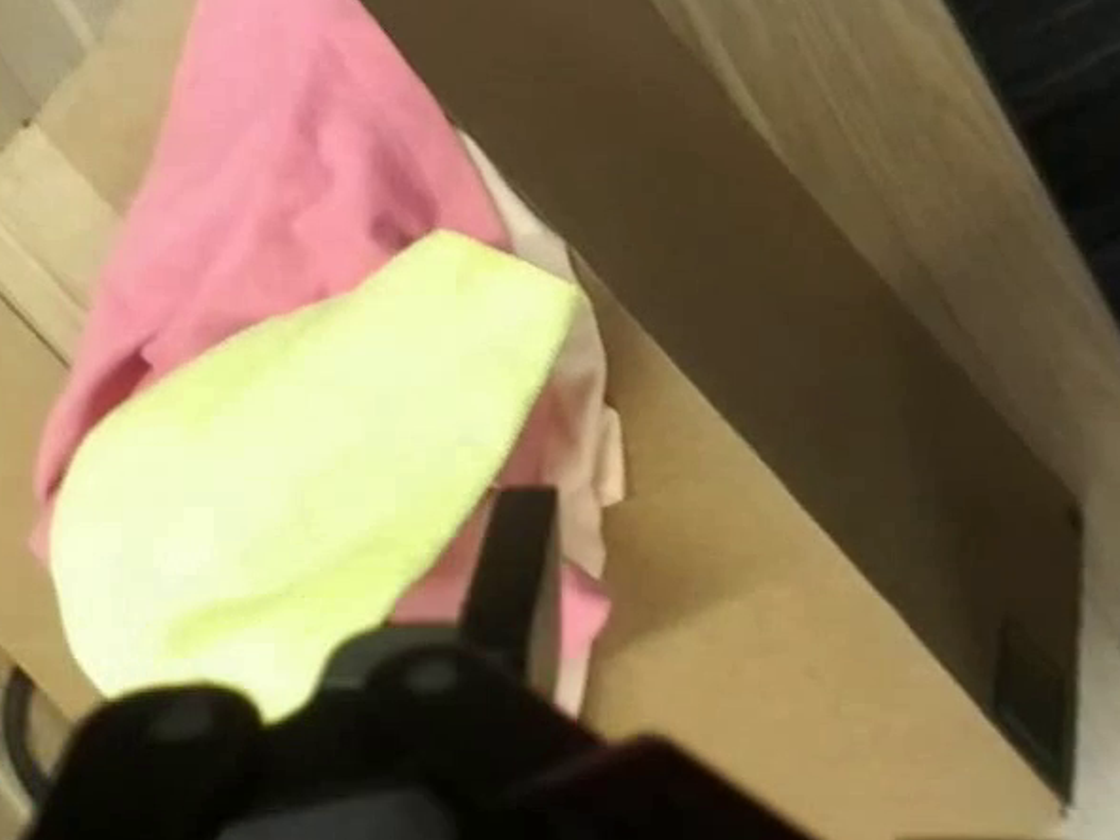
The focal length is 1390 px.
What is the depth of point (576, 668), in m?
0.53
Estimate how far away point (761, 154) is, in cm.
71.4
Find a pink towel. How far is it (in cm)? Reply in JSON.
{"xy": [311, 167], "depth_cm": 46.2}
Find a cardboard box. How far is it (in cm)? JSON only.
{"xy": [840, 526], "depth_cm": 51.1}
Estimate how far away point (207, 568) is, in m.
0.46
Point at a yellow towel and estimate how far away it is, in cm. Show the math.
Location: (277, 485)
Opposite edges: (90, 675), (502, 253)
Span in the image = sqrt((502 - 90)^2 + (675 - 253)^2) = 590 px
Real span: about 20.1 cm
Depth = focal length * real span / span in the image = 1390 * 20.1 / 590 = 47.4 cm
